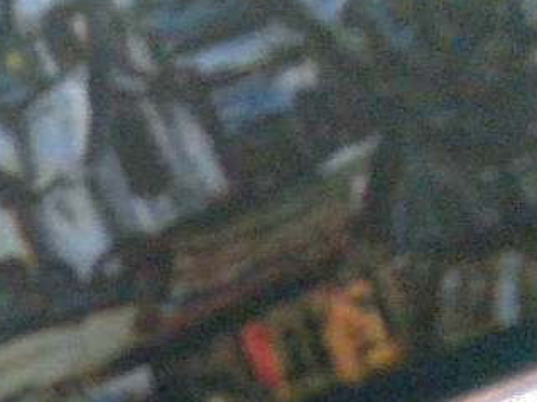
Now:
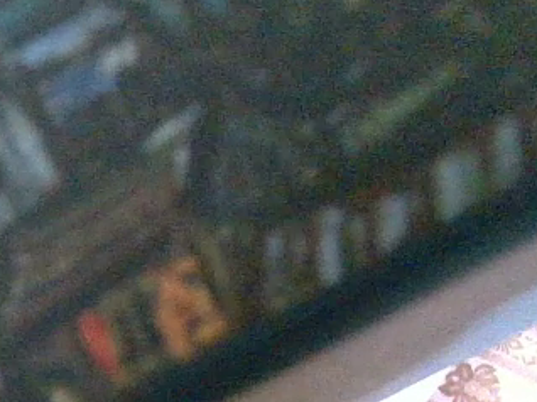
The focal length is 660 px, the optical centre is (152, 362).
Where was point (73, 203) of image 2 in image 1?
moved
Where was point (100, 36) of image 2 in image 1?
moved
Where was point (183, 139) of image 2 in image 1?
moved
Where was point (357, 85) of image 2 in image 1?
moved
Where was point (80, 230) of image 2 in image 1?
moved
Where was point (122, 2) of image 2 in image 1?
moved
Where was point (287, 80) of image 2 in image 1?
moved
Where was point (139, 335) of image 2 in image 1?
moved
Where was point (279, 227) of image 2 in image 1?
moved
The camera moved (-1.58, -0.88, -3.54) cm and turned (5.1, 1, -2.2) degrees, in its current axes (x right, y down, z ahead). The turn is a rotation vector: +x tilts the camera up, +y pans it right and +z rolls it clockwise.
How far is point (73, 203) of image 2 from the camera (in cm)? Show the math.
In image 1: it moved, so can't triangulate
Depth ≈ 4.7 cm
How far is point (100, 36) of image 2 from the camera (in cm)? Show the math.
In image 1: it moved, so can't triangulate
Depth ≈ 4.7 cm
